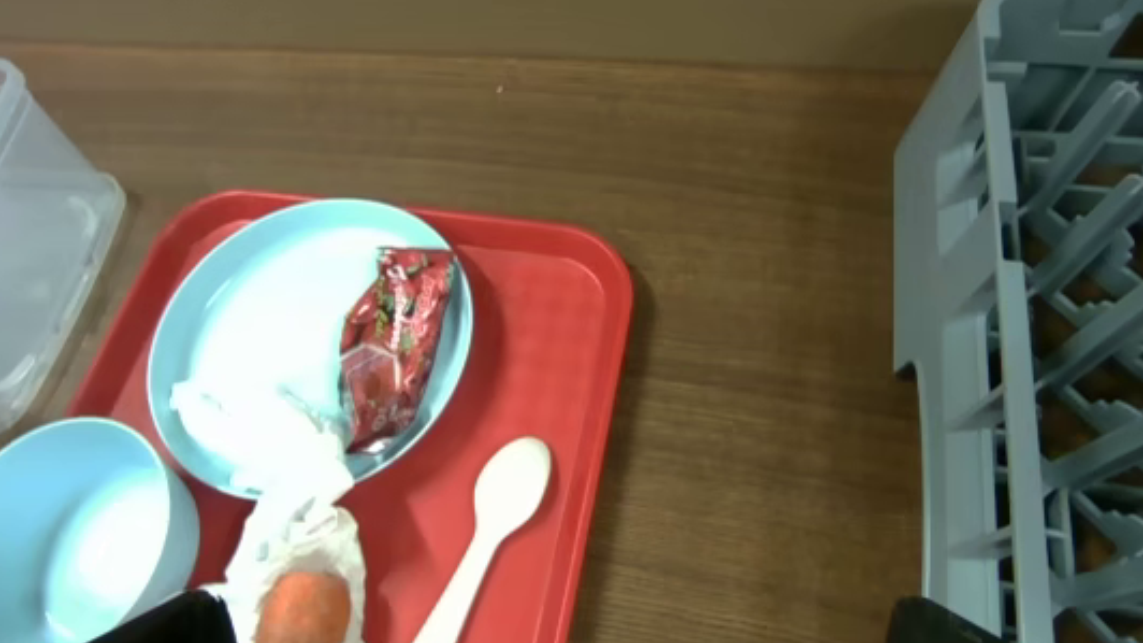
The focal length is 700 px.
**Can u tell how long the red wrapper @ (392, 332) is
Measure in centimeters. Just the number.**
11.2

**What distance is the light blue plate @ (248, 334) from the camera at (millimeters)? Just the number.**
406

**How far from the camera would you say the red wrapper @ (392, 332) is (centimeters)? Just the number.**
37.6

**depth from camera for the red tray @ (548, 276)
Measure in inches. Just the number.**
15.8

